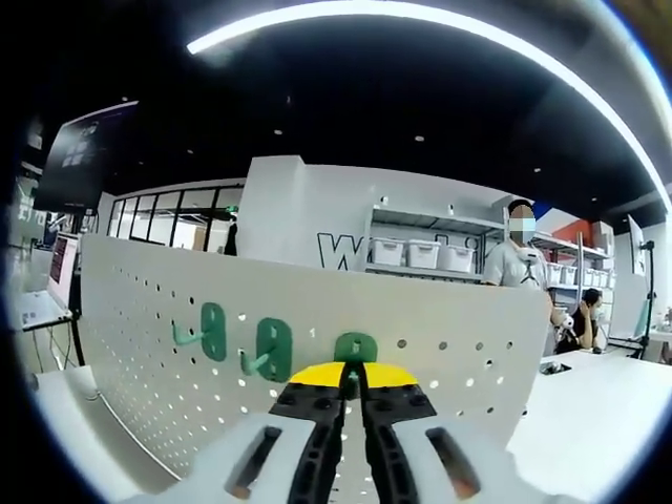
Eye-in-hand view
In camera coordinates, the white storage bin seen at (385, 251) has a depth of 201 centimeters.
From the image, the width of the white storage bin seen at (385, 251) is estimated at 27 centimeters.
